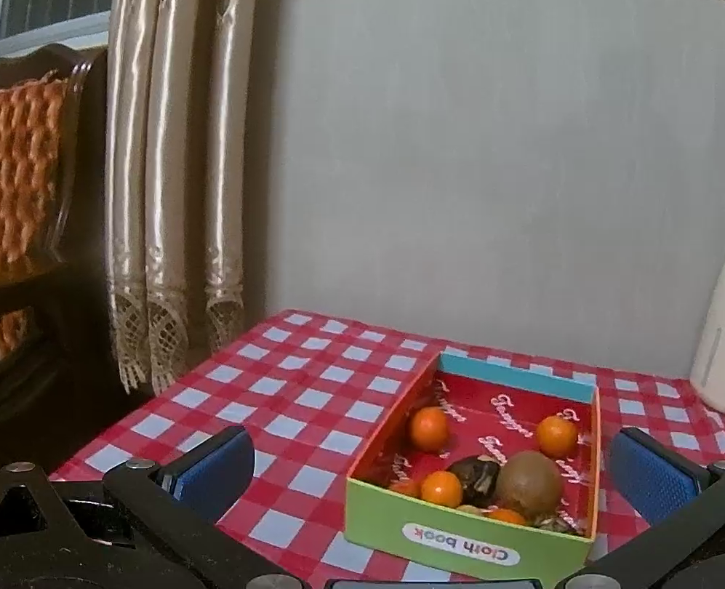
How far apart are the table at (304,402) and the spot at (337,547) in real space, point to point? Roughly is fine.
20 centimeters

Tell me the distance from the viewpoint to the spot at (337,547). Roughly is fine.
34 centimeters

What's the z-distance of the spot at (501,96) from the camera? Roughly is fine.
65 centimeters

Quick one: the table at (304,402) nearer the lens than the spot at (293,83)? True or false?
True

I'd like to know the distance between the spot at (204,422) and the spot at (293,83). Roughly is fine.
50 centimeters

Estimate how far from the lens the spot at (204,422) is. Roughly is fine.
48 centimeters

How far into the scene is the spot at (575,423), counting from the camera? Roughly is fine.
49 centimeters

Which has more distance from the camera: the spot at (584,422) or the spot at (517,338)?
The spot at (517,338)

